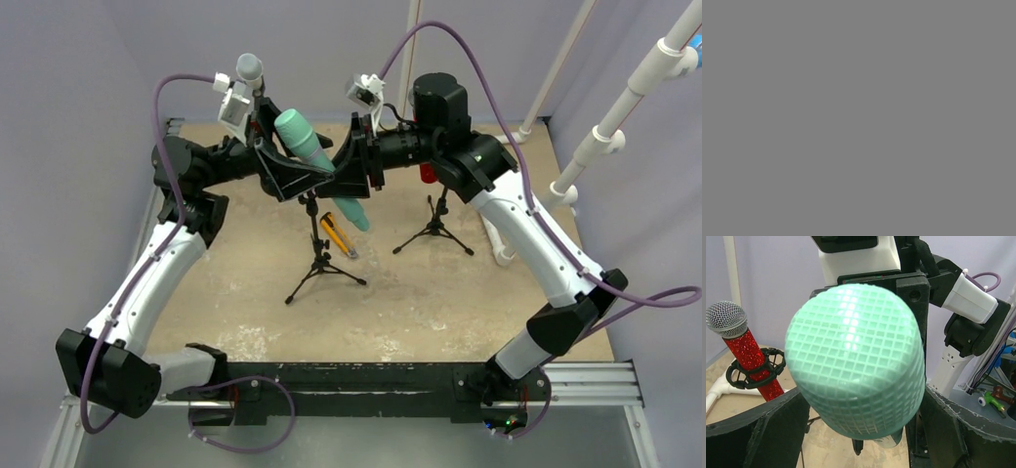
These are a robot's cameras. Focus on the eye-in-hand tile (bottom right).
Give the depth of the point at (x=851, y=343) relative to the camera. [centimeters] 5.2cm.
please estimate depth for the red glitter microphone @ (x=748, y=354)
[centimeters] 35.3cm.
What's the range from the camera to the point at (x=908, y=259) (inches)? 9.0in.
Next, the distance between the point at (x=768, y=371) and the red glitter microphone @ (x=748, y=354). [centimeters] 5.0cm.
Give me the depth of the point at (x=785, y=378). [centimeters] 77.0cm.
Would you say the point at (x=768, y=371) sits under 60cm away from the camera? Yes.
